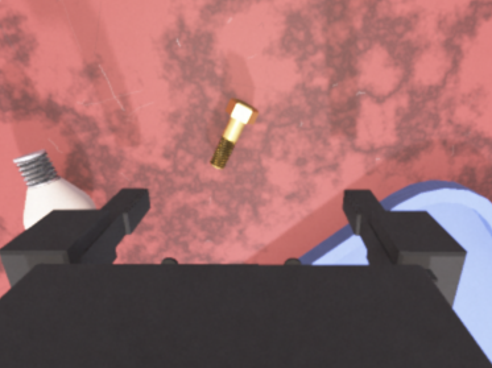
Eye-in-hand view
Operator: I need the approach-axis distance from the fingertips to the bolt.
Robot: 0.7 cm
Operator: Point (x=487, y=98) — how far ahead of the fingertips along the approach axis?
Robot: 2.0 cm
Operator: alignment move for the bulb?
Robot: 8.8 cm to the left / 0.8 cm up
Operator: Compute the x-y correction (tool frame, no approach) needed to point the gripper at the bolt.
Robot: 0.6 cm to the left / 3.1 cm up
